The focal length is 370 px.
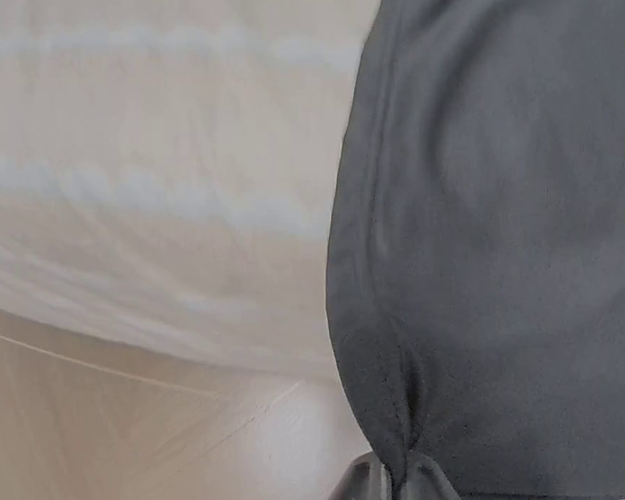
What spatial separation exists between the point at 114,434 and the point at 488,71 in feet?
2.385

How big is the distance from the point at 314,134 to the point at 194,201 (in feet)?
0.177

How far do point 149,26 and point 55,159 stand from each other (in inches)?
3.07

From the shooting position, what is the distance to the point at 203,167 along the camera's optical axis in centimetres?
14.6

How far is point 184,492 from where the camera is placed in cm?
54.6

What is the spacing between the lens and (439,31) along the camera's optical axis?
15.1cm

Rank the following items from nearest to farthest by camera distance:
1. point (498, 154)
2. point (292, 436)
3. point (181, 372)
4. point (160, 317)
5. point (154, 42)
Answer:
point (498, 154)
point (154, 42)
point (160, 317)
point (292, 436)
point (181, 372)

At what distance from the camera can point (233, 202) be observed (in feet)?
0.479

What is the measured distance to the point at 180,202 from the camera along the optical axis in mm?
150

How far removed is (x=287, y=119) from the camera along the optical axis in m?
0.145

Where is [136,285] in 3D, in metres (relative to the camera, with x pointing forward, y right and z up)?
(0.206, -0.099, -0.019)

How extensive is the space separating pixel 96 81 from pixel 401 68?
5.43 inches

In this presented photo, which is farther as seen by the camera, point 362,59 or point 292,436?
point 292,436

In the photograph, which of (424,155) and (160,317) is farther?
(160,317)

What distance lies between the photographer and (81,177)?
0.155 meters

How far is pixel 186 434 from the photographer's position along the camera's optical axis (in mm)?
559

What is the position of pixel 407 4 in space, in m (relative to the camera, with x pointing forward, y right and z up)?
(0.157, 0.041, 0.119)

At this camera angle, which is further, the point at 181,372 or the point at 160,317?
the point at 181,372

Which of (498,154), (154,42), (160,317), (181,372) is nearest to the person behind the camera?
(498,154)

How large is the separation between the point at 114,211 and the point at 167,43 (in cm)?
8.1

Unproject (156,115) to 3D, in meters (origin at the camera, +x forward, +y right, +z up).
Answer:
(0.151, -0.066, 0.056)

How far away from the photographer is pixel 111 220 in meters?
0.163

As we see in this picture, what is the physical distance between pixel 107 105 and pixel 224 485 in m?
0.577
